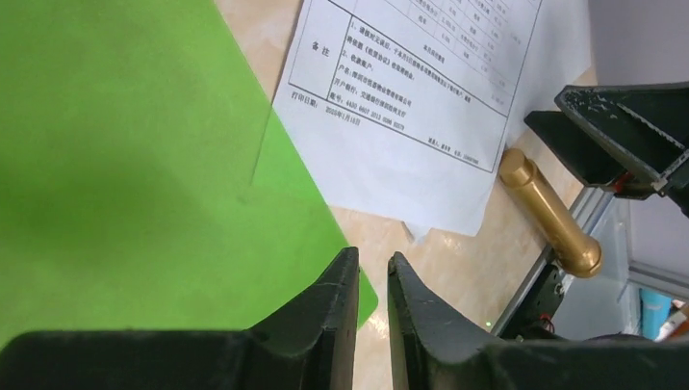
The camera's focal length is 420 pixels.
Question: Find out if point (428,203) is farther than 0.7m from the camera
Write 1 for yes and 0 for no.
Answer: 0

Question: What depth would a depth sensor at the camera report for point (652,19)? I need it in m.
Answer: 0.406m

Question: Can you tell if point (541,143) is more than 0.3m away from the camera? Write 1 for yes and 0 for no.
Answer: 1

Question: Can you estimate how far point (541,143) is from point (227,299)? I need it in m.
Answer: 0.328m

Question: Check which of point (310,304) and point (227,299) is farther from the camera.
Answer: point (227,299)

Question: Tell me the distance from the viewpoint to point (248,267). I need it in m.
Answer: 0.223m

Question: Measure how far point (652,19) and point (428,203) are from each other. I need it in m.
Answer: 0.327m

Question: camera to point (363,116) distance pls
I need it in m.
Answer: 0.249m

